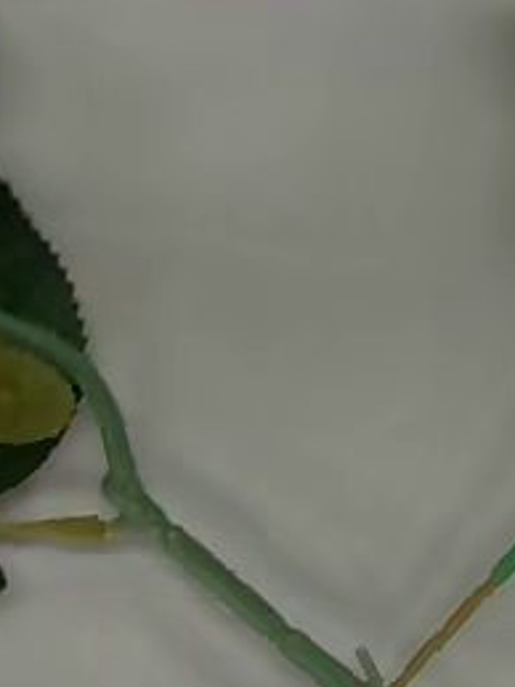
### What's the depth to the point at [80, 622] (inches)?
It's 8.0 inches away.

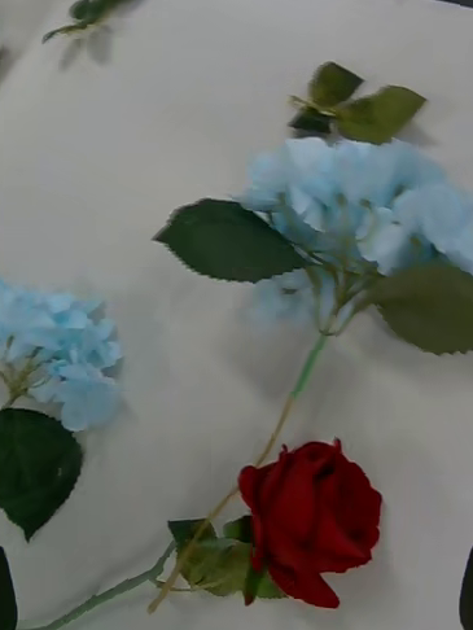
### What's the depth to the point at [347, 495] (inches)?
It's 10.7 inches away.

